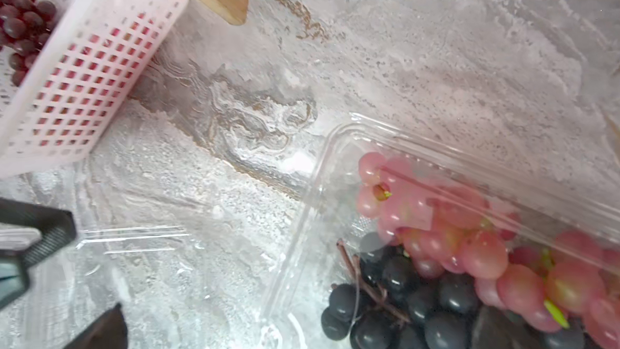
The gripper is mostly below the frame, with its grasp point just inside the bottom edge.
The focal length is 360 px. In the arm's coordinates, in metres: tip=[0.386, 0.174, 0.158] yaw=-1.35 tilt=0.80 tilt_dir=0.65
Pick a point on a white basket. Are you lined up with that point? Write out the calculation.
White basket: at (63, 112)
Spot straight below the gripper: (374, 276)
Gap right in the image ≈ -0.237 m
Gap up in the image ≈ 0.103 m
Image right, in the arm's axes = (cos(yaw), sin(yaw)) = (cos(-1.35), sin(-1.35)) = (0.219, -0.976)
Image up, in the arm's axes = (-sin(yaw), cos(yaw)) = (0.976, 0.219)
Move = gap right × image right + gap up × image up = -0.237 × (0.219, -0.976) + 0.103 × (0.976, 0.219) = (0.049, 0.254) m
New position = tip + move = (0.386, 0.174) + (0.049, 0.254) = (0.435, 0.428) m
Length of the move = √(0.049² + 0.254²) = 0.259 m
Lined up (within 0.02 m)? 0.259 ≥ 0.02, so no
